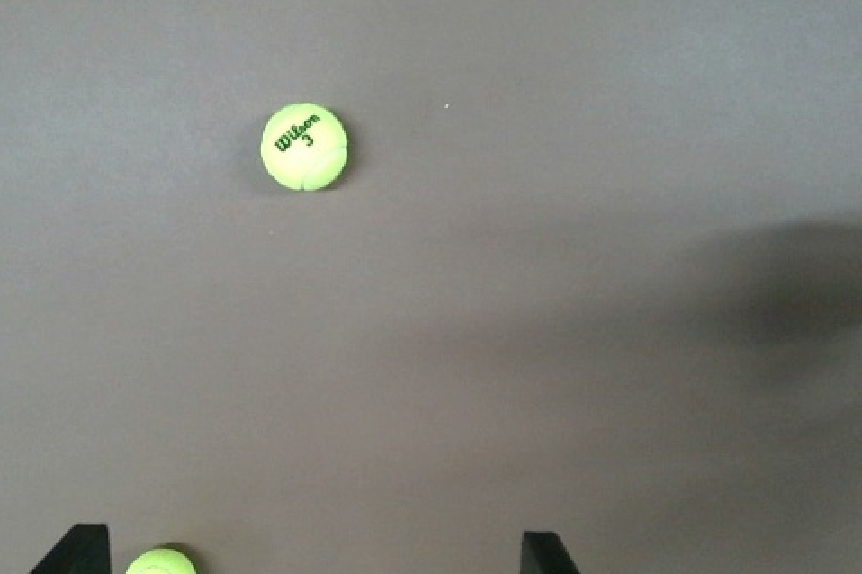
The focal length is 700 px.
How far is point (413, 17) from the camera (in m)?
0.573
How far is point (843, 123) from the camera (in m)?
0.583
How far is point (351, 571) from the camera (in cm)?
67.4
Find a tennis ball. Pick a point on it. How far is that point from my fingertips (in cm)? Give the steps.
Where the fingertips would meet: pixel (316, 570), depth ≈ 16.4 cm
Tennis ball: pixel (305, 137), depth ≈ 53.3 cm
Forward = object depth − fingertip depth = 53.3 − 16.4 = 36.9 cm
Right of the fingertips ≈ -3.2 cm
Down from the fingertips ≈ -19.1 cm
Straight-line distance = √(forward² + right² + down²) = √(36.9² + (-3.2)² + (-19.1)²) = 41.7 cm
